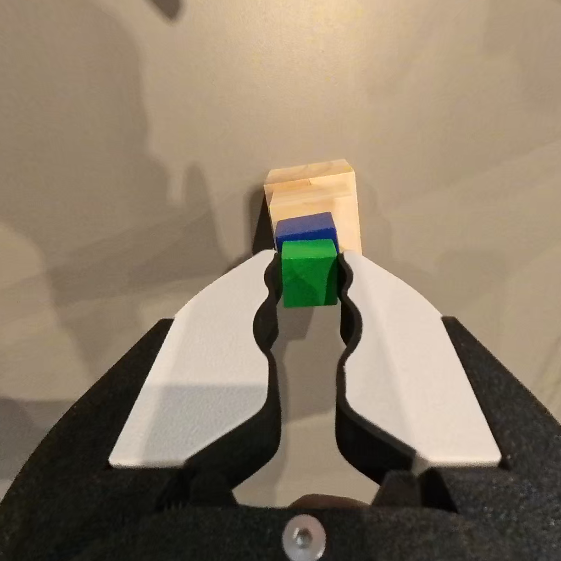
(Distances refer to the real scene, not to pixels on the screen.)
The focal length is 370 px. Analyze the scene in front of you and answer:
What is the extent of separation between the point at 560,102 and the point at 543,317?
0.16 meters

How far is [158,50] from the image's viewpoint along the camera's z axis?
22.2cm

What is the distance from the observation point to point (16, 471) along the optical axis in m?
0.38

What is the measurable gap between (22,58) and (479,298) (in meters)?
0.34

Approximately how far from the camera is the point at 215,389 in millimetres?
77

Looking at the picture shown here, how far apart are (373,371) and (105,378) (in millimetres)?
57

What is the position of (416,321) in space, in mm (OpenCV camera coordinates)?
(35, 10, 90)

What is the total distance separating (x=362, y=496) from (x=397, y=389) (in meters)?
0.38

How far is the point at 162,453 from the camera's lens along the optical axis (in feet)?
0.22

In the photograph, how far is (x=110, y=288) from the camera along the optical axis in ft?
0.95

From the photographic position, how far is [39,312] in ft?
0.99

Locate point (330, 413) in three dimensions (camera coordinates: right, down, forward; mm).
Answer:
(48, 122, 336)

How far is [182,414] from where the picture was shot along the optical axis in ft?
0.24

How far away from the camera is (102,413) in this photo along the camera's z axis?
7.4cm

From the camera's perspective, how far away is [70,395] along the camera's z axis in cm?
33.6

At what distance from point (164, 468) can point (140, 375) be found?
2.3 centimetres

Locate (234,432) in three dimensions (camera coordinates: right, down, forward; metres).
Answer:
(-0.008, 0.028, 0.068)
